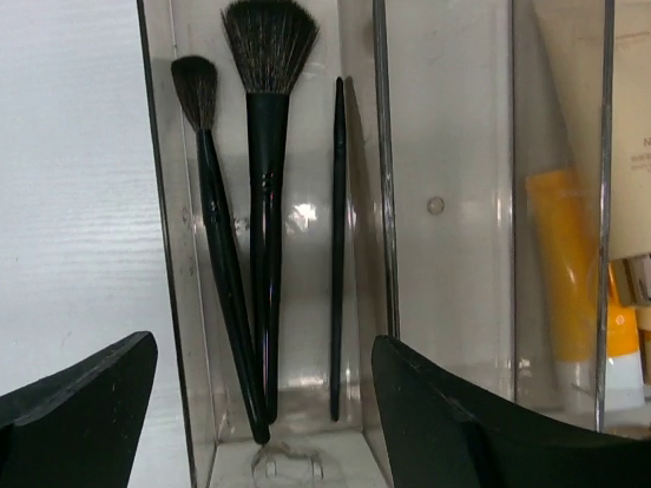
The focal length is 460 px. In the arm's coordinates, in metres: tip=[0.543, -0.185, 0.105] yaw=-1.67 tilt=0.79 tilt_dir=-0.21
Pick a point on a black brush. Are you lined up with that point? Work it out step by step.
Black brush: pixel (195, 73)
Going straight down, the gripper lands at: (254, 314)
Gap right in the image ≈ -0.024 m
Gap up in the image ≈ 0.103 m
Image right, in the arm's axes = (cos(yaw), sin(yaw)) = (cos(-1.67), sin(-1.67)) = (-0.099, -0.995)
Image up, in the arm's axes = (-sin(yaw), cos(yaw)) = (0.995, -0.099)
Move = gap right · image right + gap up · image up = -0.024 · (-0.099, -0.995) + 0.103 · (0.995, -0.099) = (0.105, 0.014) m
Target = tip + move = (0.543, -0.185) + (0.105, 0.014) = (0.648, -0.171) m
Distance to move = √(0.105² + 0.014²) = 0.106 m
Lined up (within 0.02 m)? 0.106 ≥ 0.02, so no
